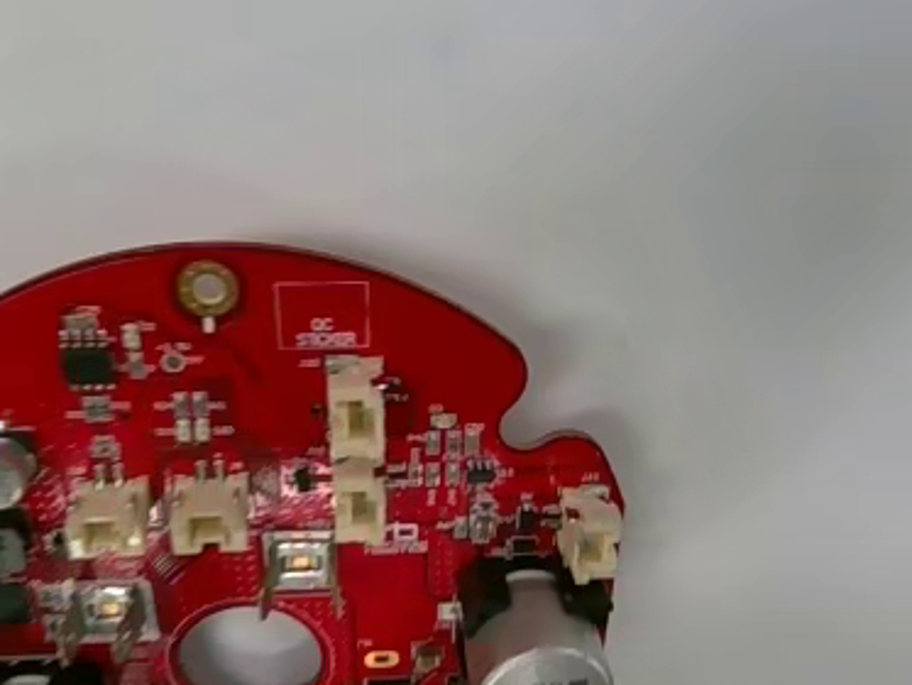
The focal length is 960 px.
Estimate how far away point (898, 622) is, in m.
0.139
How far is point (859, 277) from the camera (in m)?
0.117
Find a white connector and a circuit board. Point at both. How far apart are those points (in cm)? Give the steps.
White connector: pixel (588, 541), depth: about 11.1 cm
Circuit board: pixel (160, 444), depth: about 10.4 cm
Difference in the image plane: about 4.9 cm
Depth difference = 11.1 - 10.4 = 0.7 cm
Total distance = sqrt(difference in the image plane^2 + depth difference^2) = sqrt(4.9^2 + 0.7^2) = 4.9 cm
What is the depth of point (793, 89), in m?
0.107
